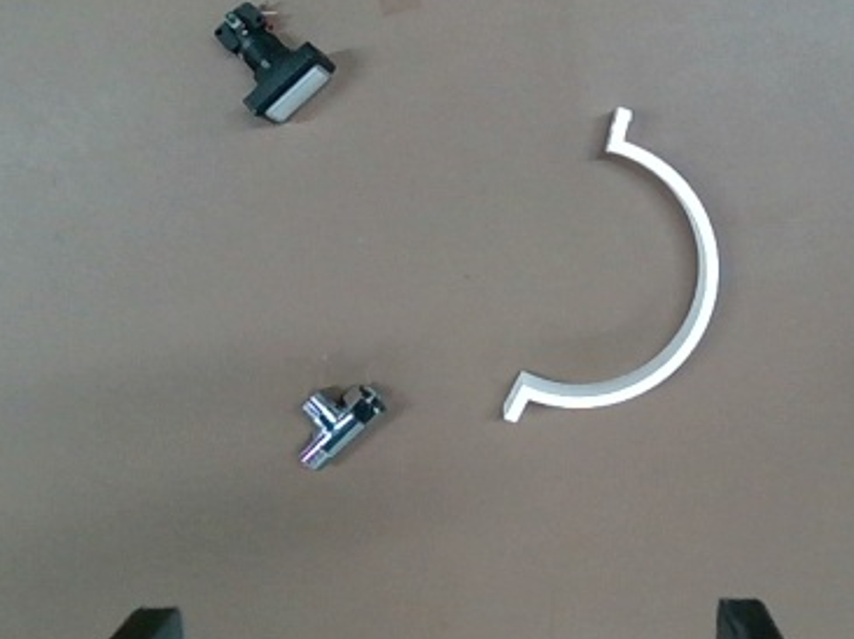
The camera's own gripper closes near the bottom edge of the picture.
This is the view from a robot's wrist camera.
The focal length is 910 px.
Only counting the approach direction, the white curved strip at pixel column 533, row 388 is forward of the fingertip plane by 37 cm.
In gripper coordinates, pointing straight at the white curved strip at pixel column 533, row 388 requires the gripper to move down.
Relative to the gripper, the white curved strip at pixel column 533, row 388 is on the right.
